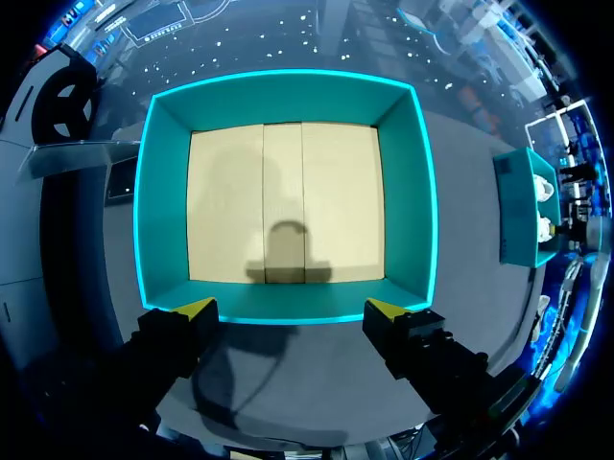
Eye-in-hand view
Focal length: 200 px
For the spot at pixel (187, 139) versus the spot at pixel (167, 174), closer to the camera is the spot at pixel (167, 174).
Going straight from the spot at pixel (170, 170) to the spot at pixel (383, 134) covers 36.5 centimeters.
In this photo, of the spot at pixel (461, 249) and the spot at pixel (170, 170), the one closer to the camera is the spot at pixel (170, 170).
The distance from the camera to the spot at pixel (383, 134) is 31.2 centimeters.
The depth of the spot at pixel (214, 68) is 31.9 centimeters.
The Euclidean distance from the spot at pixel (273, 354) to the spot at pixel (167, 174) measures 37.0 centimeters.
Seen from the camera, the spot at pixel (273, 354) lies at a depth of 33.8 centimeters.
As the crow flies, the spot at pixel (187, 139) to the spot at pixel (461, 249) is 61.5 centimeters.
